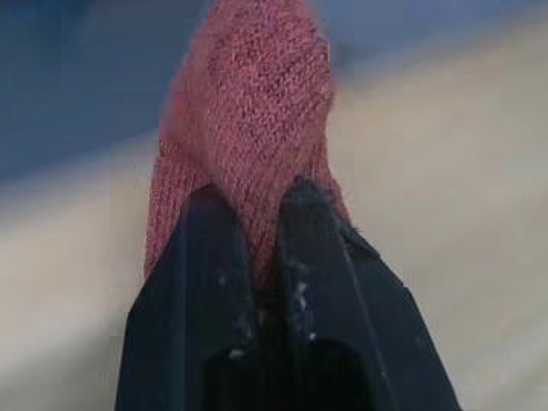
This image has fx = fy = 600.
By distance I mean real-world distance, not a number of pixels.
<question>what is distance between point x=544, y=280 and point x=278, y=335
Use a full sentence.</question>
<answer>Between point x=544, y=280 and point x=278, y=335, the distance is 14.2 centimetres.</answer>
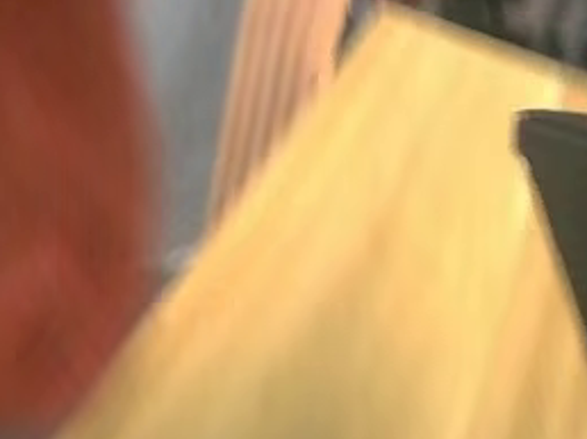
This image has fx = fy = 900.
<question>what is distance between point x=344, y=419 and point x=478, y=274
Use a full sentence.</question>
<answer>Between point x=344, y=419 and point x=478, y=274, the distance is 9.1 centimetres.</answer>
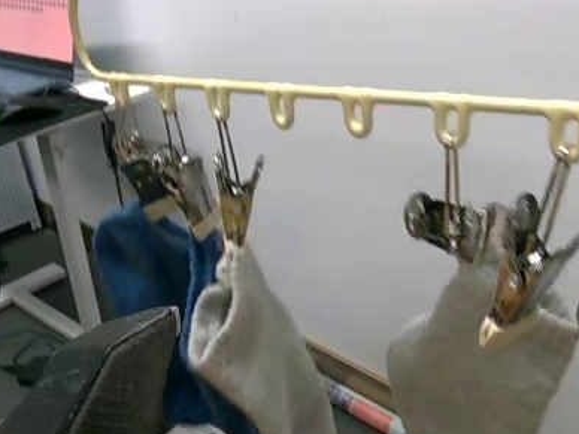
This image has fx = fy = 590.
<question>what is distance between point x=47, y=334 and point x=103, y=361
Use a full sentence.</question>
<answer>Between point x=47, y=334 and point x=103, y=361, the distance is 151.1 centimetres.</answer>
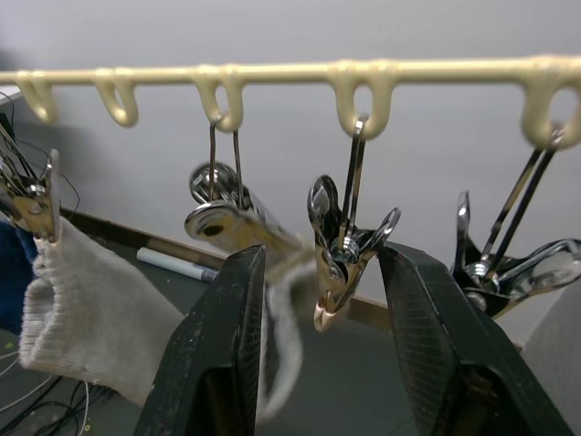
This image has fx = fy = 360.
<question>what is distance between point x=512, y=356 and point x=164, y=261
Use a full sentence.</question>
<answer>Between point x=512, y=356 and point x=164, y=261, the distance is 118.2 centimetres.</answer>
